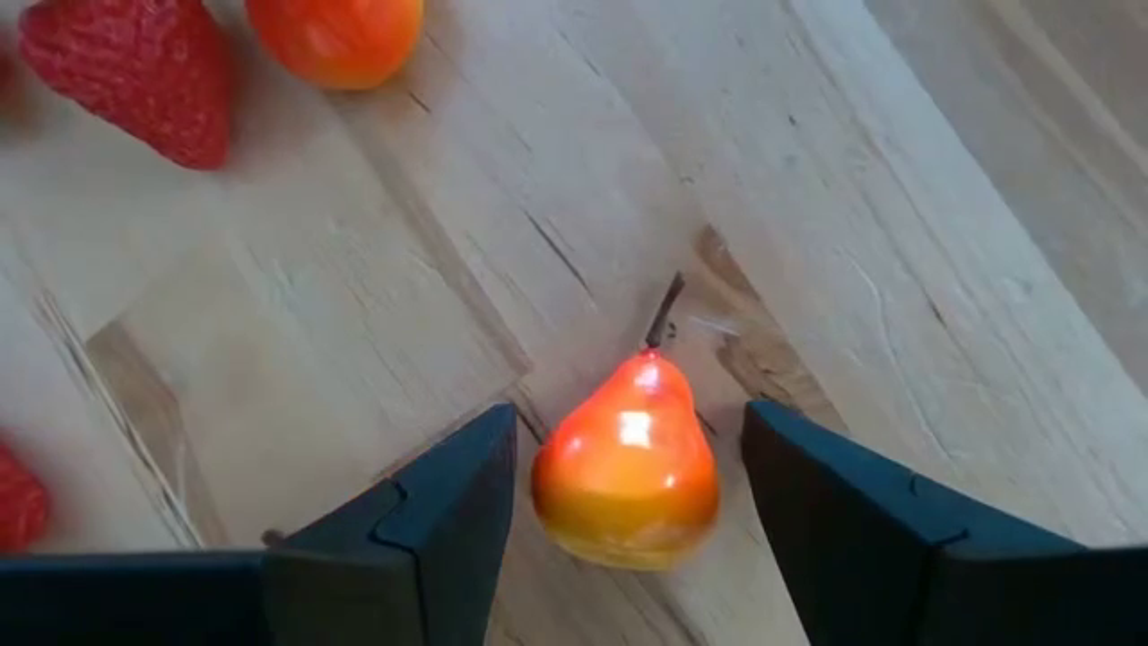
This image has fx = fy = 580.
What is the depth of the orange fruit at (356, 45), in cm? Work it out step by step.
Physical size ≈ 2.7 cm
Edges: (262, 45), (417, 45)
Apparent size = 417 − 262 = 155 px
Distance from the camera = focal length × physical size ÷ apparent size = 580 × 2.7 ÷ 155 = 10.1 cm
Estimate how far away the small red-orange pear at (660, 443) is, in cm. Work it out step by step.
Physical size ≈ 2.7 cm
Edges: (596, 392), (719, 491)
Apparent size = √((719 − 596)² + (491 − 392)²) = 158 px
Distance from the camera = focal length × physical size ÷ apparent size = 580 × 2.7 ÷ 158 = 9.9 cm
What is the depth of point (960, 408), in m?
0.101
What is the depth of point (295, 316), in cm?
12.1
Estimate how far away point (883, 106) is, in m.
0.100
